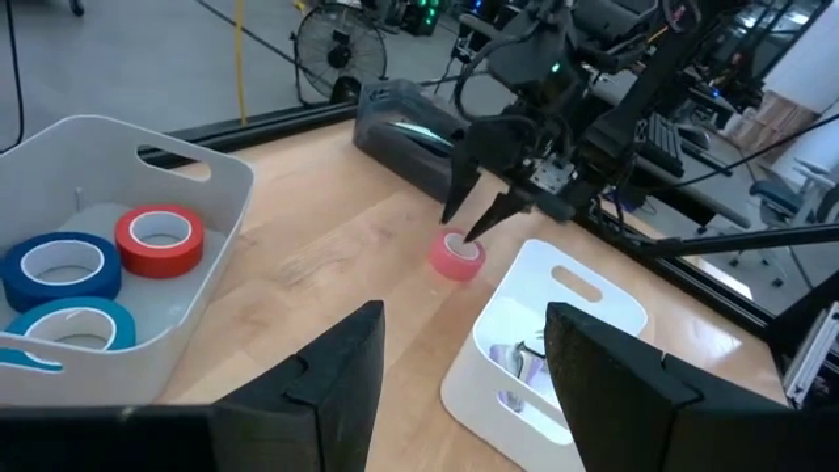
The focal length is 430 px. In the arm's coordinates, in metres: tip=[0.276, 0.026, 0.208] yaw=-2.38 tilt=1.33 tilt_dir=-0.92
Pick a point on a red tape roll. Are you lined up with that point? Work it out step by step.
Red tape roll: at (155, 261)
Where the gripper would land if it went straight down: below the picture
Gap right in the picture ≈ -0.147 m
Gap up in the picture ≈ 0.169 m
Picture right, in the arm's axes = (cos(yaw), sin(yaw)) = (cos(-2.38), sin(-2.38)) = (-0.724, -0.690)
Picture up, in the arm's axes = (-sin(yaw), cos(yaw)) = (0.690, -0.724)
Move = gap right × picture right + gap up × picture up = -0.147 × (-0.724, -0.690) + 0.169 × (0.690, -0.724) = (0.223, -0.021) m
Target = tip + move = (0.276, 0.026) + (0.223, -0.021) = (0.499, 0.005) m
Length of the move = √(0.223² + (-0.021)²) = 0.224 m
Lined up (within 0.02 m)? 0.224 ≥ 0.02, so no
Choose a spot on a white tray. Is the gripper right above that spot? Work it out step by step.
White tray: at (76, 177)
Where the gripper would land if it went straight down: below the picture
Gap right in the picture ≈ -0.231 m
Gap up in the picture ≈ 0.220 m
Picture right, in the arm's axes = (cos(yaw), sin(yaw)) = (cos(-2.38), sin(-2.38)) = (-0.724, -0.690)
Picture up, in the arm's axes = (-sin(yaw), cos(yaw)) = (0.690, -0.724)
Move = gap right × picture right + gap up × picture up = -0.231 × (-0.724, -0.690) + 0.220 × (0.690, -0.724) = (0.319, 0.000) m
Target = tip + move = (0.276, 0.026) + (0.319, 0.000) = (0.595, 0.026) m
Length of the move = √(0.319² + 0.000²) = 0.319 m
Lined up (within 0.02 m)? 0.319 ≥ 0.02, so no
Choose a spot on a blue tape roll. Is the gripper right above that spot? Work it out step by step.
Blue tape roll: at (54, 249)
Where the gripper would land if it went straight down: below the picture
Gap right in the picture ≈ -0.203 m
Gap up in the picture ≈ 0.151 m
Picture right, in the arm's axes = (cos(yaw), sin(yaw)) = (cos(-2.38), sin(-2.38)) = (-0.724, -0.690)
Picture up, in the arm's axes = (-sin(yaw), cos(yaw)) = (0.690, -0.724)
Move = gap right × picture right + gap up × picture up = -0.203 × (-0.724, -0.690) + 0.151 × (0.690, -0.724) = (0.251, 0.031) m
Target = tip + move = (0.276, 0.026) + (0.251, 0.031) = (0.527, 0.057) m
Length of the move = √(0.251² + 0.031²) = 0.253 m
Lined up (within 0.02 m)? 0.253 ≥ 0.02, so no
